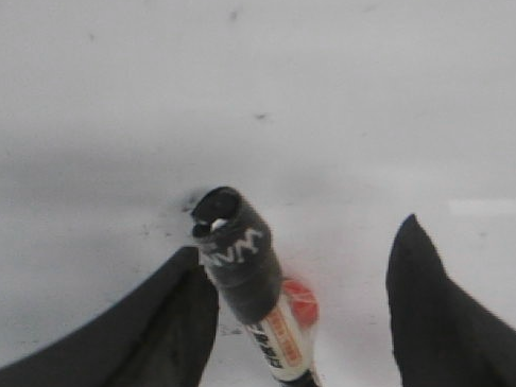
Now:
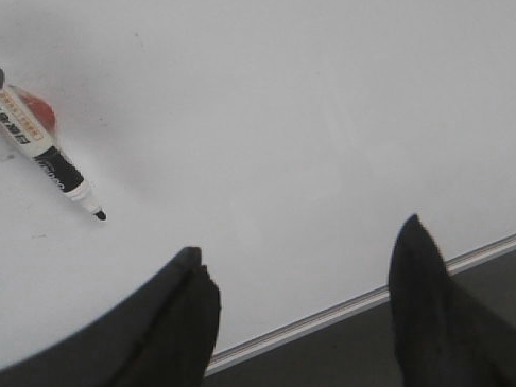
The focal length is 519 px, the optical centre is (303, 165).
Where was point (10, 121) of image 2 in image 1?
[268, 343]
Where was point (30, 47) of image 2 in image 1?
[321, 223]
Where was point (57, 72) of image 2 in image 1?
[343, 257]
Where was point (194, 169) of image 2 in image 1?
out of view
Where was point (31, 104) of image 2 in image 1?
[296, 303]
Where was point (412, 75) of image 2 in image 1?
out of view
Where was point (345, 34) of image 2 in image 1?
out of view
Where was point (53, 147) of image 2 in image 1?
[307, 371]
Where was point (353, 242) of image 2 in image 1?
out of view
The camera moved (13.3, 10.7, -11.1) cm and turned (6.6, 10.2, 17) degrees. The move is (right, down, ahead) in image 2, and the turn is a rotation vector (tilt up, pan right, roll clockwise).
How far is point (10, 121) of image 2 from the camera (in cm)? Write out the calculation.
Match in image 1: (268, 343)
Lens distortion: small
Corrected for the turn = (268, 343) rotated by (-6.6, -10.2, -17) degrees = (238, 433)
Shift in y = 433 - 121 = 312 px
Pixels from centre = 433 - 165 = 268 px
Depth = (focal length * move down - pixels from centre * move ahead) / shift = (519 * 10.7 - 268 * (-11.1)) / 312 = (5553.3 - (-2974.8)) / 312 = 8528.1 / 312 = 27.3 cm
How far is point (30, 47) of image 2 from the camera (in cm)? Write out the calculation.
Match in image 1: (321, 223)
Lens distortion: small
Corrected for the turn = (321, 223) rotated by (-6.6, -10.2, -17) degrees = (255, 290)
Shift in y = 290 - 47 = 243 px
Pixels from centre = 290 - 165 = 125 px
Depth = (focal length * move down - pixels from centre * move ahead) / shift = (519 * 10.7 - 125 * (-11.1)) / 243 = (5553.3 - (-1387.5)) / 243 = 6940.8 / 243 = 28.6 cm
